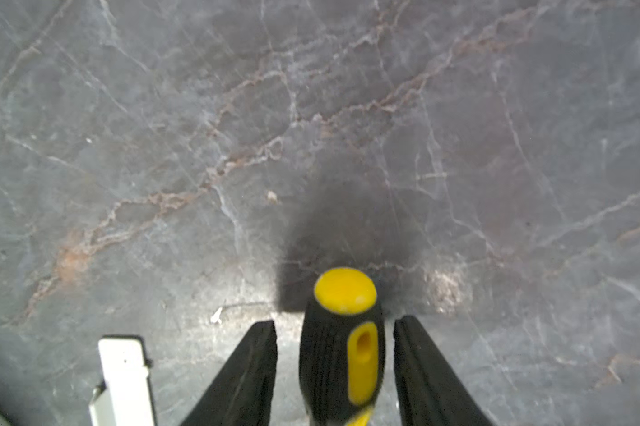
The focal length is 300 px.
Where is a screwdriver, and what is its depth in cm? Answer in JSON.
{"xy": [342, 346], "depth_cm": 8.1}
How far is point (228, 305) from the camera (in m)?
0.109
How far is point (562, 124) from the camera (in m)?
0.091
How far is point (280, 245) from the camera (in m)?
0.103
